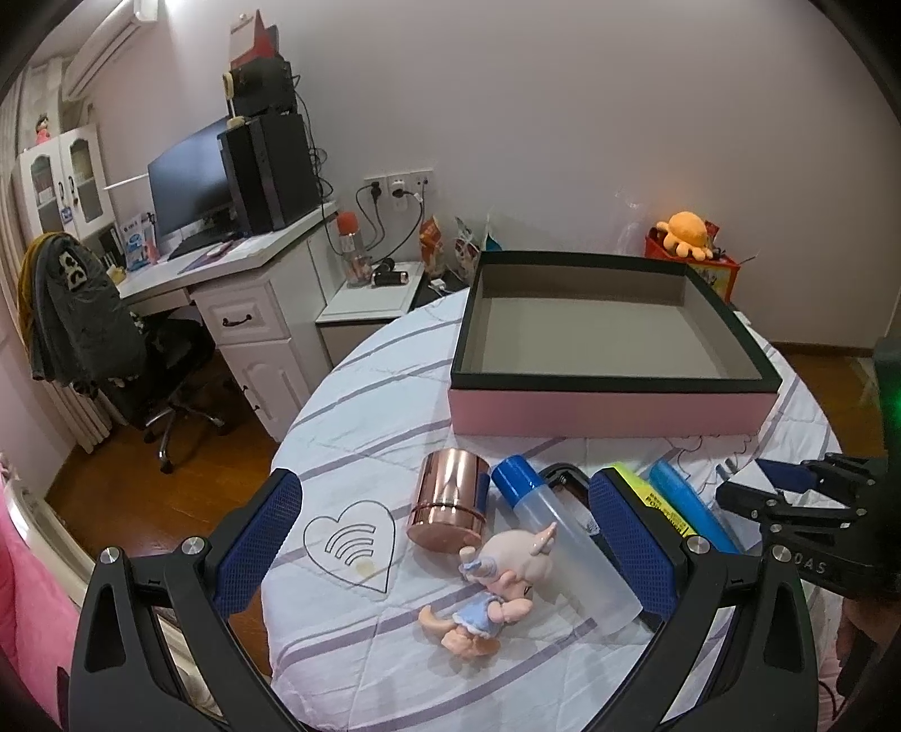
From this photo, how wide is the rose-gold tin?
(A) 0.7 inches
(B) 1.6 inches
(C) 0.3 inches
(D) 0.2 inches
(B)

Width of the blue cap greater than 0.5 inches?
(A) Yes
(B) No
(A)

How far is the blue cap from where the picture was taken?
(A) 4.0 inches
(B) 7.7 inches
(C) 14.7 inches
(B)

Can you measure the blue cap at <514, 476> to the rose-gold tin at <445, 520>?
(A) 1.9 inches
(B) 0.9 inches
(A)

